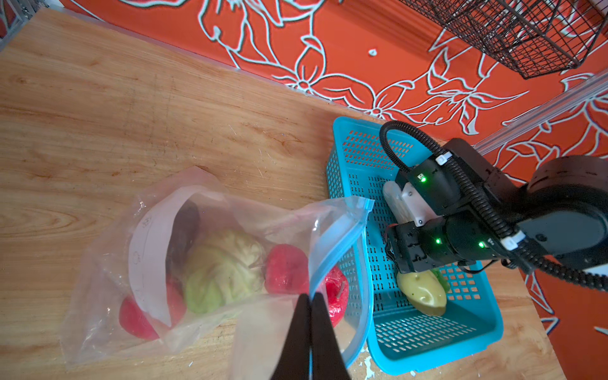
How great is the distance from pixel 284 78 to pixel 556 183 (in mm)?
507

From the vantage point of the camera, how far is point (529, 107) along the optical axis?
0.644m

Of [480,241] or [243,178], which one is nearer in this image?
[480,241]

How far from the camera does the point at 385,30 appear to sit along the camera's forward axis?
0.449 m

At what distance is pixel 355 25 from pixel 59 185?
543 millimetres

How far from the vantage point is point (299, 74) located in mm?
525

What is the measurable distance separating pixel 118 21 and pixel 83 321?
0.489 m

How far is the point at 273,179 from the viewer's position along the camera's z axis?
402 millimetres

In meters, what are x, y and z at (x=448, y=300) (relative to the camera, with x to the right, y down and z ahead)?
(0.261, 0.206, 0.398)

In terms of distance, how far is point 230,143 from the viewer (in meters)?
0.396

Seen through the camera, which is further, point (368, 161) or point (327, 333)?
point (368, 161)

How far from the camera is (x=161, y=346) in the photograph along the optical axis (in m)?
0.250

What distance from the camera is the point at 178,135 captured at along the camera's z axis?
363 millimetres

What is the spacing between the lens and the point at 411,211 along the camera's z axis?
350 millimetres

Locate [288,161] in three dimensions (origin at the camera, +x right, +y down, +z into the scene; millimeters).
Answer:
(-41, -40, 431)

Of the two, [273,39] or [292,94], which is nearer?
[273,39]

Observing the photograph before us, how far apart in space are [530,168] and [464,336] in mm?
636

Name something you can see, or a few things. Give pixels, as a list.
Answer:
- cabbage (223,269)
- zip-top bag (98,263)
